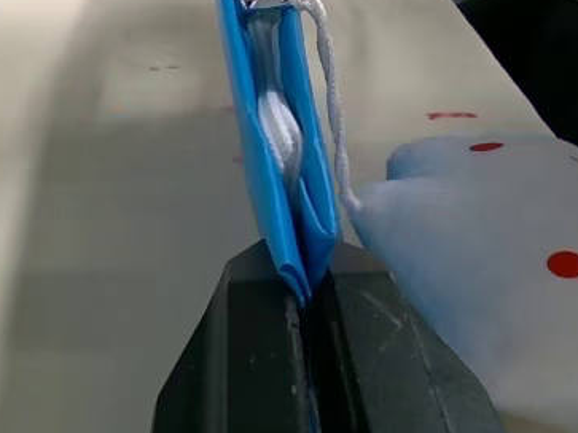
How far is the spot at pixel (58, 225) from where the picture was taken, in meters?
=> The camera is 0.202 meters from the spot at pixel (58, 225).
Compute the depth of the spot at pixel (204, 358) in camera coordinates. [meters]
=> About 0.068 meters from the camera.
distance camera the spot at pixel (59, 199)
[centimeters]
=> Roughly 21.2 centimeters.
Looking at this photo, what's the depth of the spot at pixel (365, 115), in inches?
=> Roughly 10.4 inches.
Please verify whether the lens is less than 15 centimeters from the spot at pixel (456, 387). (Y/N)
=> Y.
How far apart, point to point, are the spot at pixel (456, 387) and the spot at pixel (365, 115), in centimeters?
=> That's roughly 20.6 centimeters.
